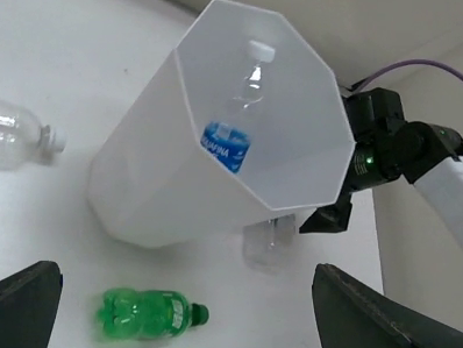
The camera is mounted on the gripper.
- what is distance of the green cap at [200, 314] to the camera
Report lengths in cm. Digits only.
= 63.3
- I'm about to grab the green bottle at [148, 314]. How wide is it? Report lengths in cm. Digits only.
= 5.7
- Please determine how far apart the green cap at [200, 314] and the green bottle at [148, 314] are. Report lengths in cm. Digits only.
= 10.4
